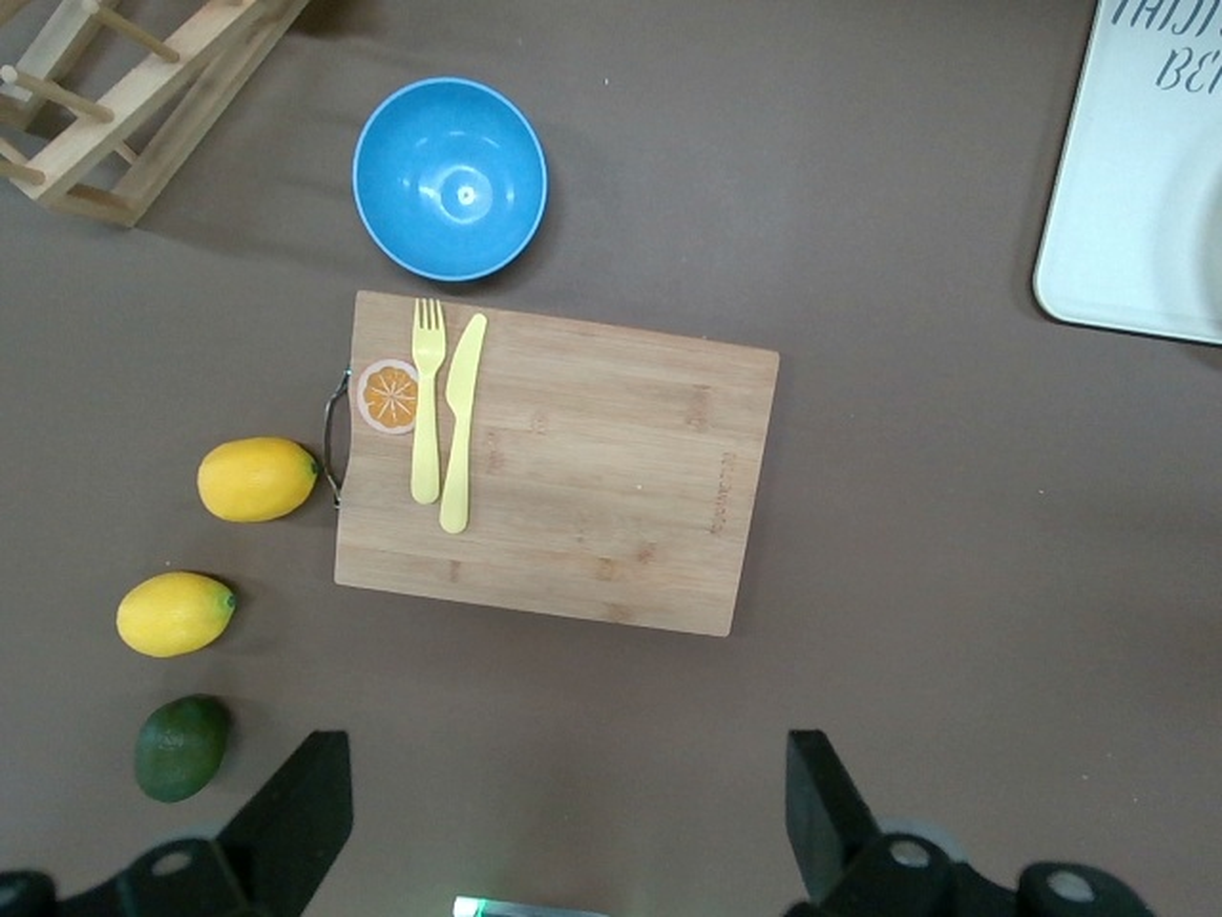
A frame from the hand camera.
Q1. In the camera's frame, what displacement brings the yellow knife at (x=461, y=386) to where the cutting board at (x=617, y=438) is? Give left/right, up/down and forward/back. No need to be exact.
A1. Right by 0.12 meters, down by 0.04 meters and forward by 0.01 meters

Q2. The cutting board at (x=617, y=438) stays where it is. Does the orange at (x=388, y=381) need to be moved left or right to reach it?
A2. Right

Q3. Is the orange at (x=388, y=381) under 0.03 meters across? (Y/N)
A3. N

